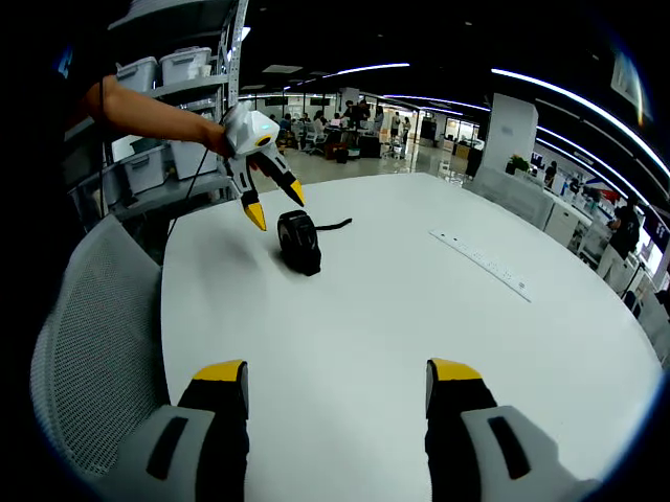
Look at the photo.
**Question:** Check whether the distance from the camera to the spot at pixel (x=159, y=167) exceeds 2000 mm. Return a boolean.
**Answer:** false

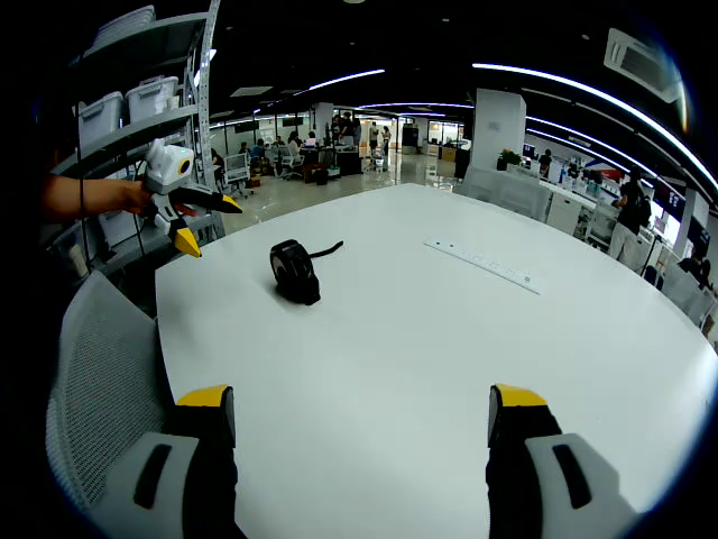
**Question:** Check whether the distance from the camera to the spot at pixel (x=261, y=282) exceeds 800 mm. Return a boolean.
**Answer:** false

